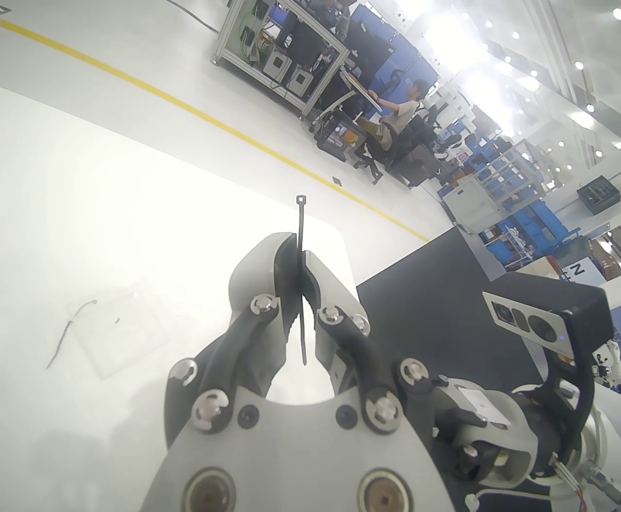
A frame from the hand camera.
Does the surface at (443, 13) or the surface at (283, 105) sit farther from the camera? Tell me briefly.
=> The surface at (443, 13), by depth.
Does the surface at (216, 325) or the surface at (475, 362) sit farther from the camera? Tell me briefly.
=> The surface at (475, 362), by depth.
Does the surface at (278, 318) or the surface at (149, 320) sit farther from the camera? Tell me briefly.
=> The surface at (149, 320), by depth.
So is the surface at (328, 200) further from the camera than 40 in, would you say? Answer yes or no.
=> yes
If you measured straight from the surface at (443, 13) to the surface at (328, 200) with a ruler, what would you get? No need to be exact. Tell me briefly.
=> Around 182 in, point to point.
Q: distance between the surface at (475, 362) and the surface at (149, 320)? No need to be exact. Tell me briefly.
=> 29 in or so.
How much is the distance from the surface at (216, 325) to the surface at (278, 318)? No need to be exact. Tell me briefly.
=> Estimated: 13 in.
